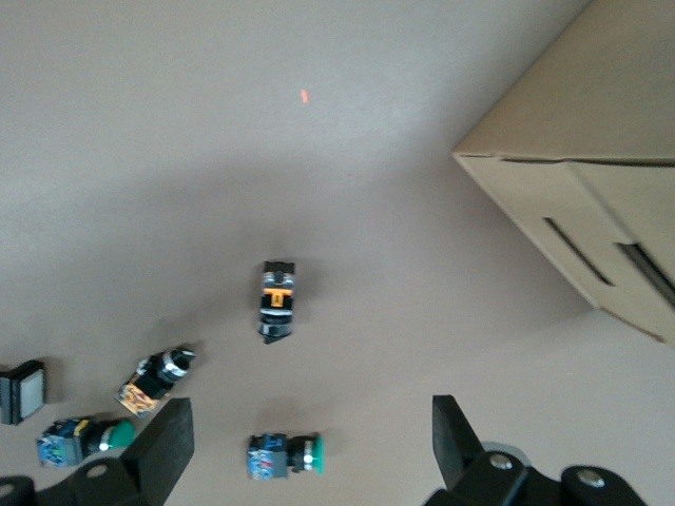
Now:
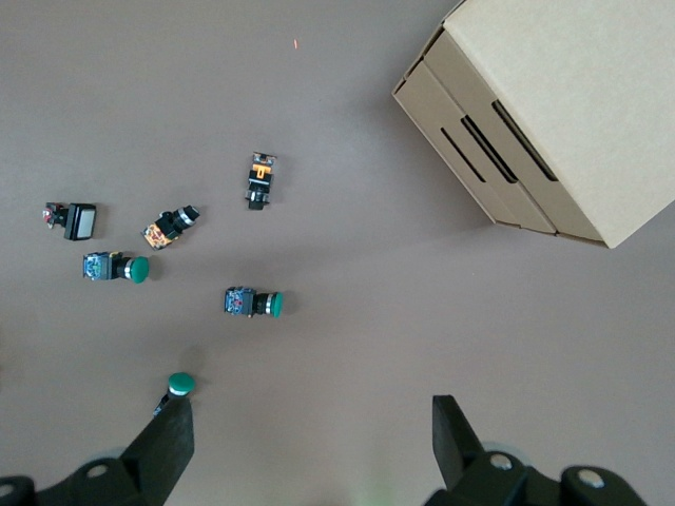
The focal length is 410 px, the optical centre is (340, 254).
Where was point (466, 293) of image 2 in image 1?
[561, 396]
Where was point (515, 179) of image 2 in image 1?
out of view
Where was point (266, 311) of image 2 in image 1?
[305, 468]
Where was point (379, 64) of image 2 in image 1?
[430, 112]
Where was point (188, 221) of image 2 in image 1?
[179, 373]
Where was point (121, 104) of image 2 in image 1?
[52, 217]
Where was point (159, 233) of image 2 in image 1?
[142, 395]
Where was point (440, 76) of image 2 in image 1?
[604, 193]
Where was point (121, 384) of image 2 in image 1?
out of view
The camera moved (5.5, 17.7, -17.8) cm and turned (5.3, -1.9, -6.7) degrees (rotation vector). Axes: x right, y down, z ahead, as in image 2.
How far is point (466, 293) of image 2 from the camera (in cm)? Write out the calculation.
In image 1: (561, 396)
Lens distortion: small
With the camera's turn undone = (561, 396) rotated by (-5.3, 1.9, 6.7) degrees = (567, 471)
Parallax in y = 471 - 293 = 178 px
Pixels from centre = 471 - 254 = 217 px
Depth = (focal length * move down - pixels from centre * move ahead) / parallax = (410 * 17.7 - 217 * (-17.8)) / 178 = (7257 - (-3862.6)) / 178 = 11119.6 / 178 = 62.5 cm
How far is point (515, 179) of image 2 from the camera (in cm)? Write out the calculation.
In image 1: out of view, so can't triangulate
Depth: about 42.6 cm
